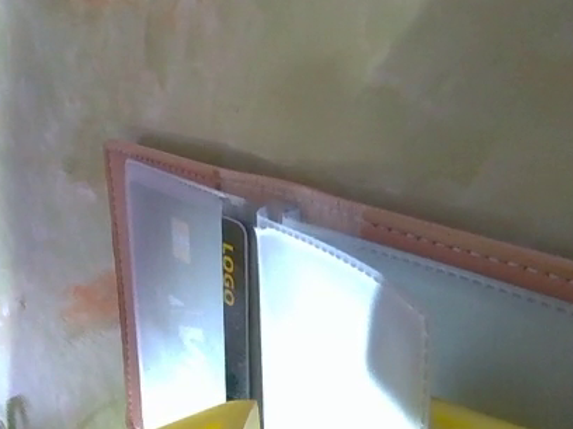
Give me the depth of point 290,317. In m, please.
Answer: Approx. 0.111m.
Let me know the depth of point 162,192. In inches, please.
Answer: Approx. 5.7in.
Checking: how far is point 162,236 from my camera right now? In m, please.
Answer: Approx. 0.148m.
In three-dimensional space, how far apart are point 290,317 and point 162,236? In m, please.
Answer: Approx. 0.052m.
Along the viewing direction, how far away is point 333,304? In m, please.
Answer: Approx. 0.101m.
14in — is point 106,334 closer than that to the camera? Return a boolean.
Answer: True
